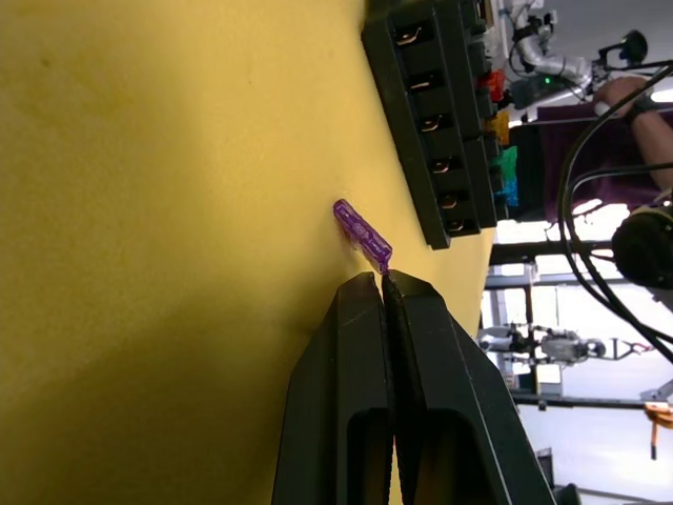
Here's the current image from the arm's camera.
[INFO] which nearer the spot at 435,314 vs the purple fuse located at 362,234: the spot at 435,314
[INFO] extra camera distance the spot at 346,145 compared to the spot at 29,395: 69 millimetres
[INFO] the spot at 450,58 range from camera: 128 millimetres
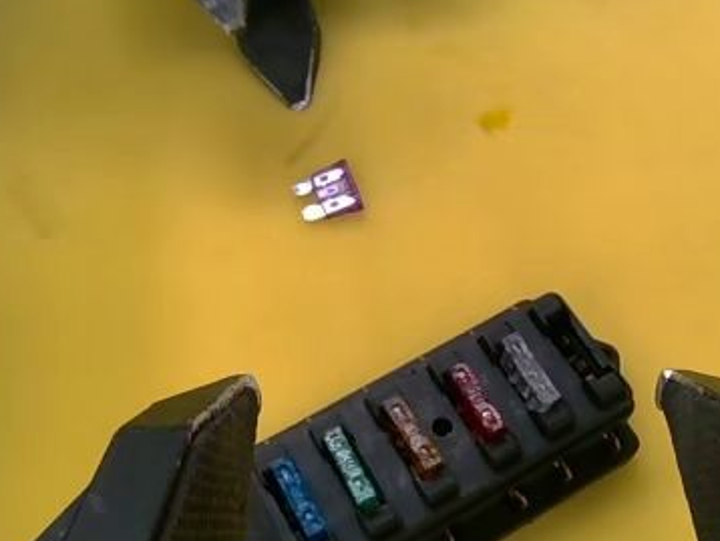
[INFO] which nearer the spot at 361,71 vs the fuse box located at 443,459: the fuse box located at 443,459
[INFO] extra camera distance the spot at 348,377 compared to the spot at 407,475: 34 millimetres
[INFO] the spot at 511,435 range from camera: 179 millimetres
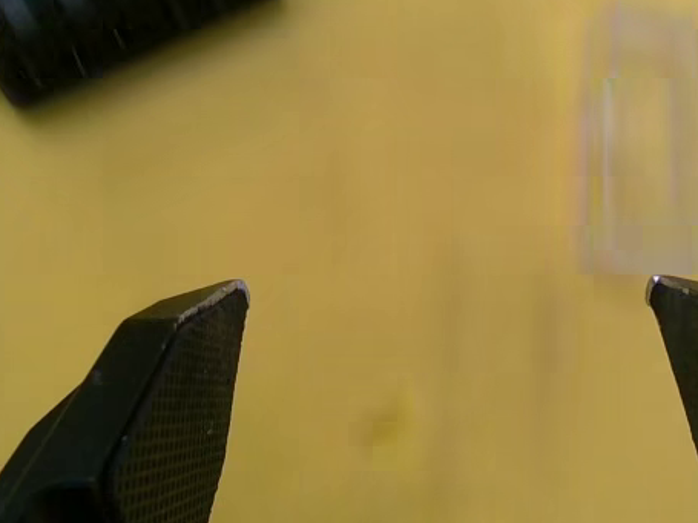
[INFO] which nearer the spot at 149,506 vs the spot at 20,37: the spot at 149,506
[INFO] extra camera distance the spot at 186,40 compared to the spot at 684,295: 106 millimetres
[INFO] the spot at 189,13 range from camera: 189 millimetres
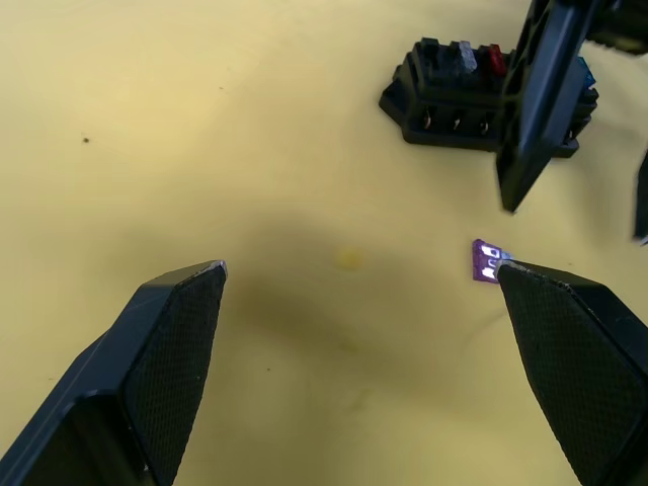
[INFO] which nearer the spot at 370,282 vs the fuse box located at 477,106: the spot at 370,282
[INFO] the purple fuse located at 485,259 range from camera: 164 millimetres
